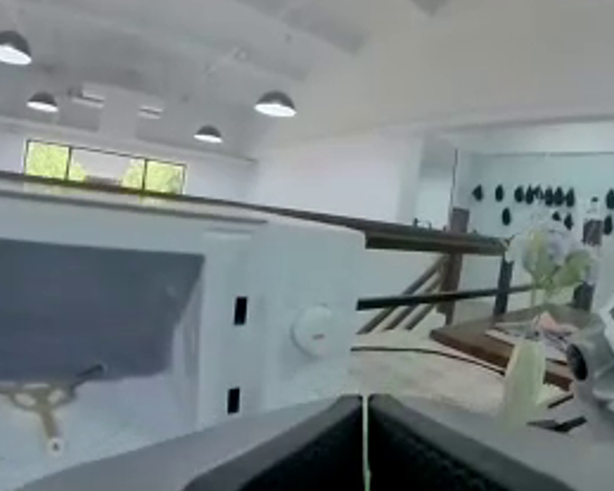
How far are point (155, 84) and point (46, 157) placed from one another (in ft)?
7.272

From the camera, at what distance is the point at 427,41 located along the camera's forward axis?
11.877 feet

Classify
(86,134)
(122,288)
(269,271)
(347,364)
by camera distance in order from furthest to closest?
(86,134) → (122,288) → (347,364) → (269,271)

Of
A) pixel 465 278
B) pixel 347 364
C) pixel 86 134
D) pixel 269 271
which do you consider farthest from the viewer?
pixel 86 134

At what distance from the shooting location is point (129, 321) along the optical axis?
39.4 centimetres

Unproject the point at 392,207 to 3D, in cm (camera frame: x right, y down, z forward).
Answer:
(108.3, -48.6, 446.4)

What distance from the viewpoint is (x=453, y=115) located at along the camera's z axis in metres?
3.385

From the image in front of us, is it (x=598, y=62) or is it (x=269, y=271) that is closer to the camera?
(x=269, y=271)

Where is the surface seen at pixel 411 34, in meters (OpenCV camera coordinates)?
(1.205, -2.570, 3.806)

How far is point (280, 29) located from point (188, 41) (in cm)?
139.2

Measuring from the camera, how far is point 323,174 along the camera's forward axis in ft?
17.394

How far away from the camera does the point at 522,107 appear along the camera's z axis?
9.135 feet

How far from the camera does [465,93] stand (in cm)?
327.6

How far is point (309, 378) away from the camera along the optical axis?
0.288 m

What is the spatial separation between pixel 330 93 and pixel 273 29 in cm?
121.5

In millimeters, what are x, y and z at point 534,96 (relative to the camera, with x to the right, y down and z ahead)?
(2032, -1363, 2683)

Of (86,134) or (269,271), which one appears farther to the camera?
(86,134)

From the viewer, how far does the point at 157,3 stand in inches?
153.17

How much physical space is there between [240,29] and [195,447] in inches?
208.19

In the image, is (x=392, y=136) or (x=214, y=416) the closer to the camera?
(x=214, y=416)

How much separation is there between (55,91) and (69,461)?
672.7 centimetres

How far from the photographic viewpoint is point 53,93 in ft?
16.545

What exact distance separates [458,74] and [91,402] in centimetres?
400.4
